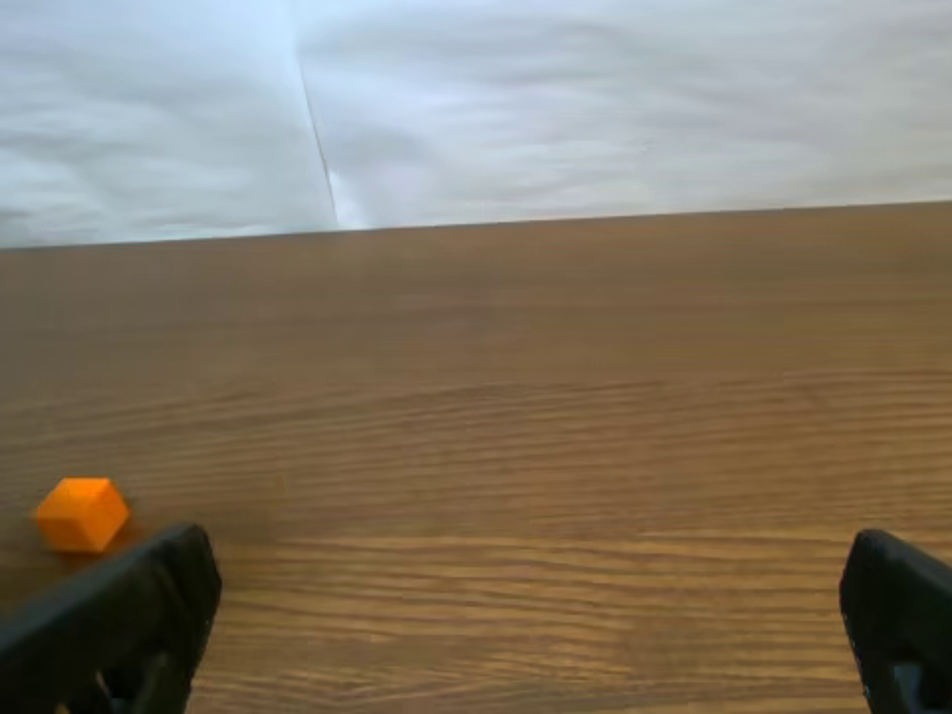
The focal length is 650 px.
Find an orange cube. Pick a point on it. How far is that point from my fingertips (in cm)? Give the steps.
Where the fingertips would meet: pixel (528, 563), depth ≈ 9.9 cm
Orange cube: pixel (82, 510), depth ≈ 32.3 cm
Ahead = object depth - fingertip depth = 32.3 - 9.9 = 22.4 cm
Right of the fingertips ≈ -22.3 cm
Down from the fingertips ≈ 4.3 cm
Total distance = sqrt(ahead^2 + right^2 + down^2) = sqrt(22.4^2 + (-22.3)^2 + 4.3^2) = 31.9 cm
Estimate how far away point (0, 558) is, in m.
0.332
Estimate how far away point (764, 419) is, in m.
0.375
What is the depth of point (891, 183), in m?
0.598
